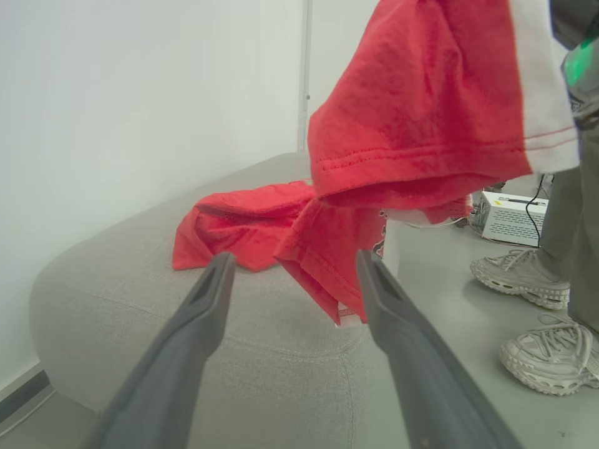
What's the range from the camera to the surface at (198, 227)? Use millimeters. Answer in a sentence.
The estimated depth of the surface at (198, 227) from the camera is 422 millimeters.
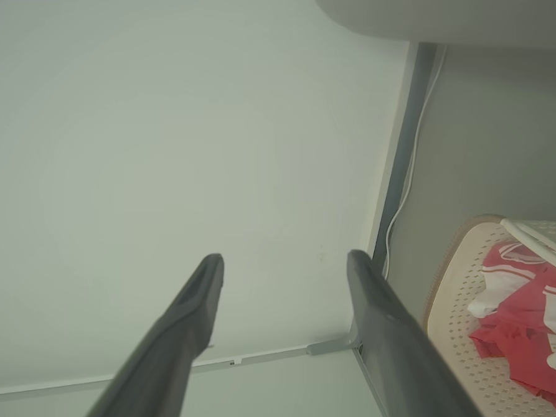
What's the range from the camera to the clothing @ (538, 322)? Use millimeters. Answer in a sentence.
The estimated depth of the clothing @ (538, 322) from the camera is 389 millimeters.
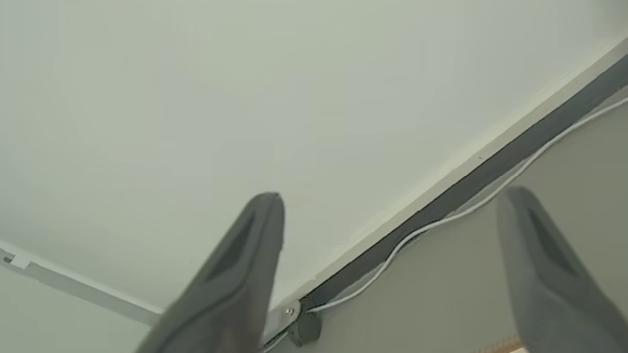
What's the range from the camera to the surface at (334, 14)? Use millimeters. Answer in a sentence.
The estimated depth of the surface at (334, 14) from the camera is 681 millimeters.
